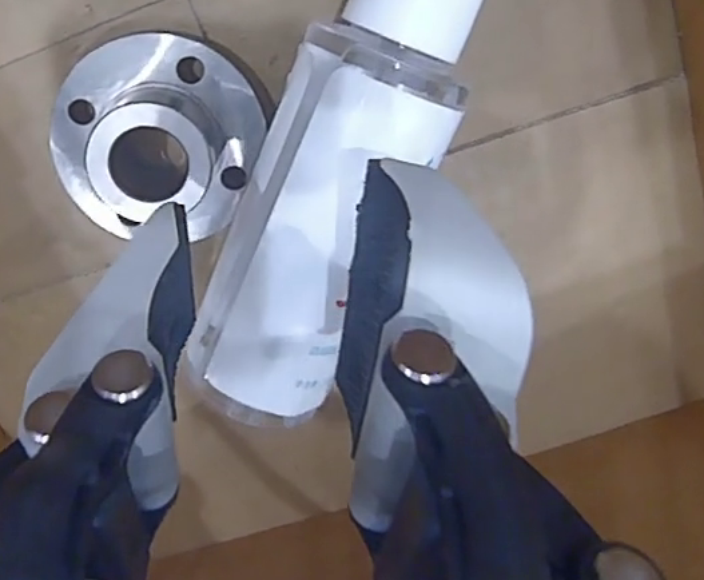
> Give the depth of the round metal flange located at (152,147) relative to the camera.
(1) 146 mm
(2) 229 mm
(1) 146 mm
> What's the camera's distance to point (32,346)?
(1) 398 mm
(2) 851 mm
(3) 186 mm
(4) 87 mm
(3) 186 mm
> Is point (644,135) more distant from the camera than 300 mm?
(1) Yes
(2) No
(2) No
> How far is point (588,131) from where the picture was taken?
(1) 118 mm
(2) 173 mm
(2) 173 mm
> Compute the depth of point (234,178) in camera coordinates.
(1) 231 mm
(2) 158 mm
(3) 74 mm
(4) 108 mm
(2) 158 mm
